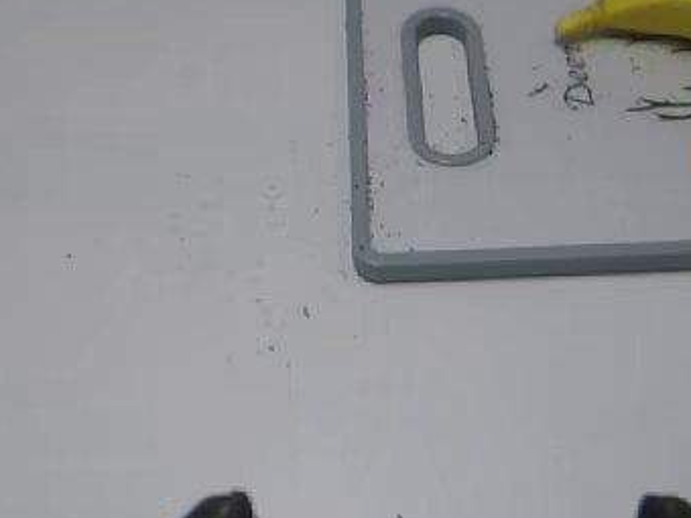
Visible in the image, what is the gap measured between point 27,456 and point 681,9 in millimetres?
355

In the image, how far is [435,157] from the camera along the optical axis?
0.460 m

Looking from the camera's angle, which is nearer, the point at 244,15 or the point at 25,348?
the point at 25,348

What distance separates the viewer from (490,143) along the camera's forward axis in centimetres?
46.3

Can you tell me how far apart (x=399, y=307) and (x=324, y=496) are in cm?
9.0

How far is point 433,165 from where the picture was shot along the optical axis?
0.458 meters

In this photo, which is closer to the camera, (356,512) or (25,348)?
(356,512)

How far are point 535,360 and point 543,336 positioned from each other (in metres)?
0.013

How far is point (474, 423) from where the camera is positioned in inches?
14.76

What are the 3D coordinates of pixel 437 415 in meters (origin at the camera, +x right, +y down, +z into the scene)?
(0.035, 0.060, 0.379)

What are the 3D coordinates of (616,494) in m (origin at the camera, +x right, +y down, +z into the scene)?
(0.098, 0.085, 0.350)

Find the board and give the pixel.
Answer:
(379, 155)

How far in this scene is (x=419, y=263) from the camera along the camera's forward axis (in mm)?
420

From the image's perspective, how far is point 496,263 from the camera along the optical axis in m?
0.417

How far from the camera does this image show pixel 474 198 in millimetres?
443

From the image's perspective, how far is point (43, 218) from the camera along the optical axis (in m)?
0.462

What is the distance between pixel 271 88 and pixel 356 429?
0.660 feet

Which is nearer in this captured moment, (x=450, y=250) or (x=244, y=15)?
(x=450, y=250)
